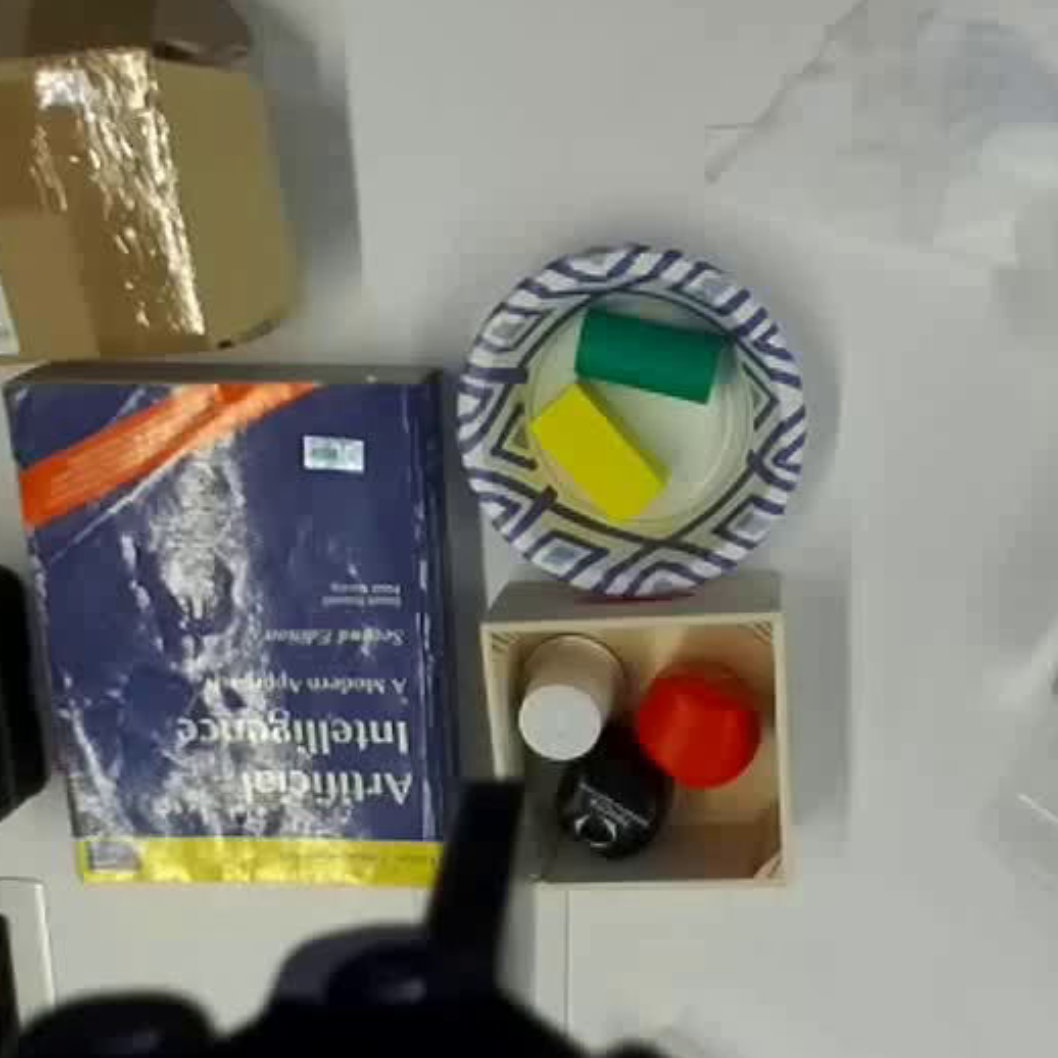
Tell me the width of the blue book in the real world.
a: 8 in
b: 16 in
a
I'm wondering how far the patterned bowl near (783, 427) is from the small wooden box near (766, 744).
6 in
